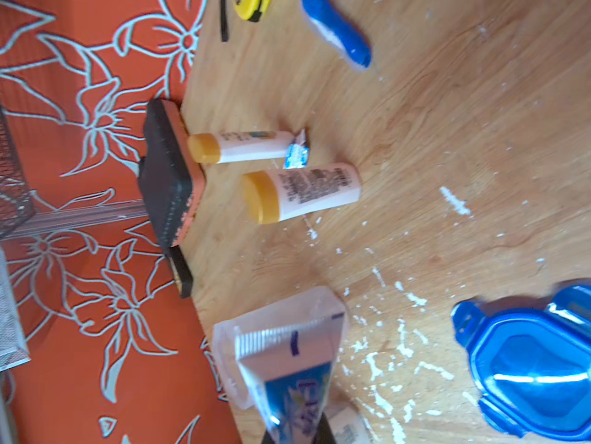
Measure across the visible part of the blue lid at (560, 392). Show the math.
Actual span: about 7.6 cm
Edge pixels: (550, 437), (575, 330)
Span in pixels = sqrt((575 - 550)^2 + (437 - 330)^2) = 110 px
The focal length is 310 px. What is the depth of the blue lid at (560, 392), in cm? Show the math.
Depth = focal length * actual span / span in pixels = 310 * 7.6 / 110 = 21.4 cm
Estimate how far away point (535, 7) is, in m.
0.177
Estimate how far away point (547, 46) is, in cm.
17.7
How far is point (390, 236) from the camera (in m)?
0.291
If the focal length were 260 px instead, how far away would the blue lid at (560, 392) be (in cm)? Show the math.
Depth = focal length * actual span / span in pixels = 260 * 7.6 / 110 = 18.0 cm
